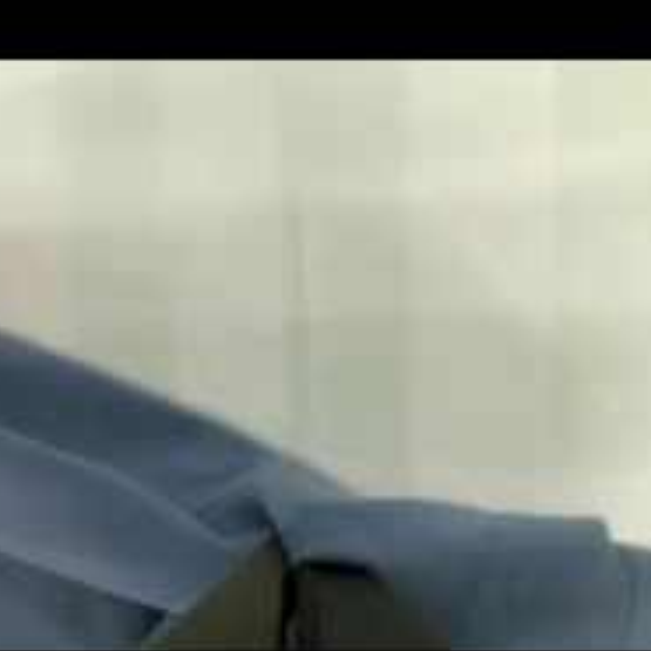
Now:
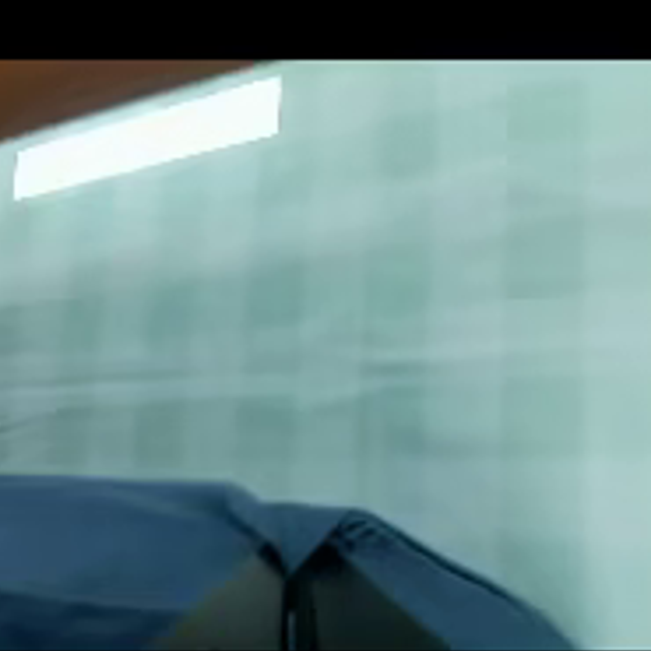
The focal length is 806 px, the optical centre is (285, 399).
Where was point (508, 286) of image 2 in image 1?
out of view
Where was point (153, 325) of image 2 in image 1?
out of view
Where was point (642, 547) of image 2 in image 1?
out of view
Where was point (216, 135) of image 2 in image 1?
out of view
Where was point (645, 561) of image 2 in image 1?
out of view
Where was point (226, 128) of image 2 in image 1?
out of view
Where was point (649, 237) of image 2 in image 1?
out of view
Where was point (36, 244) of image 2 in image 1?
out of view
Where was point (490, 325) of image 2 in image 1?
out of view
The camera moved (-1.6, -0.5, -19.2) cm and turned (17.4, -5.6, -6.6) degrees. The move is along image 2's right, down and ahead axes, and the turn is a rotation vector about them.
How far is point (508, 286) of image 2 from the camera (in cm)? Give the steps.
In image 1: out of view, so can't triangulate
Depth: about 41.8 cm
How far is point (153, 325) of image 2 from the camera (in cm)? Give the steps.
In image 1: out of view, so can't triangulate
Depth: about 52.7 cm
